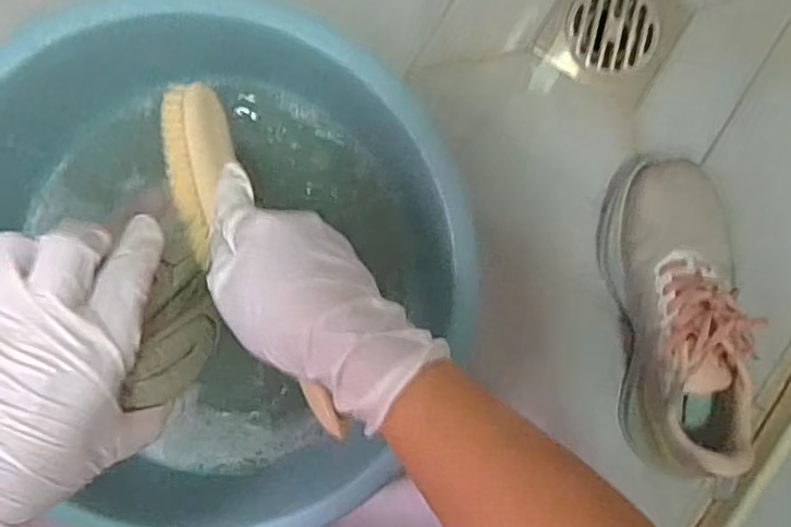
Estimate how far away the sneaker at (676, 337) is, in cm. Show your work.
Opposite edges: (659, 154), (705, 479)
Real span parallel to the image plane ≈ 25.9 cm
Span in the image = √((705 - 659)² + (479 - 154)²) = 328 px
Focal length ≈ 660 px
Distance = focal length · real span / span in the image = 660 · 25.9 / 328 = 52.1 cm
